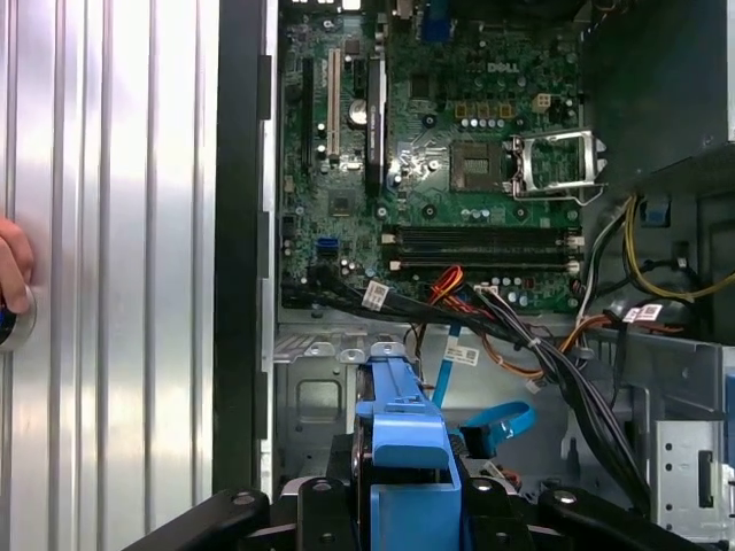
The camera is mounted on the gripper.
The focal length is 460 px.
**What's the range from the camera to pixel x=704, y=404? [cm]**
Around 23.8 cm.

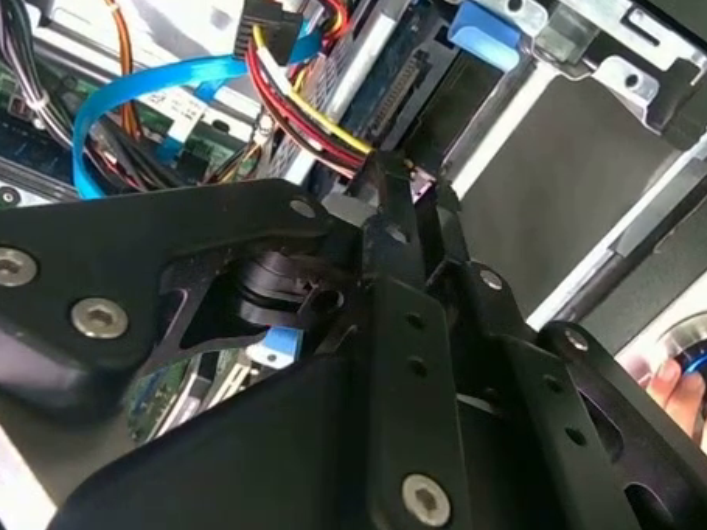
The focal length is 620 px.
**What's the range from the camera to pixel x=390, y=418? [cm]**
Around 7.1 cm.

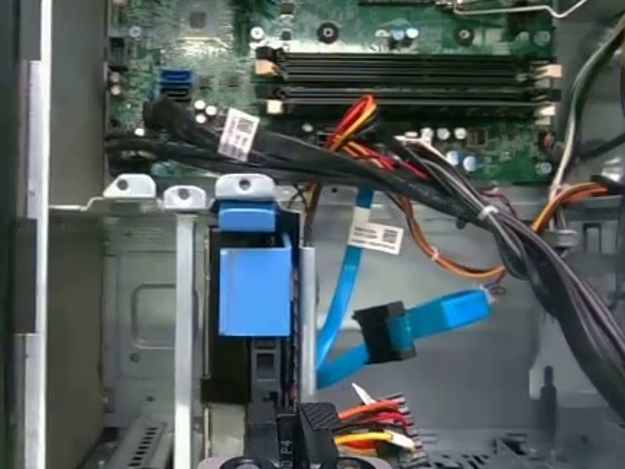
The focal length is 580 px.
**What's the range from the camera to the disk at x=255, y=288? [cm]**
Around 17.0 cm.

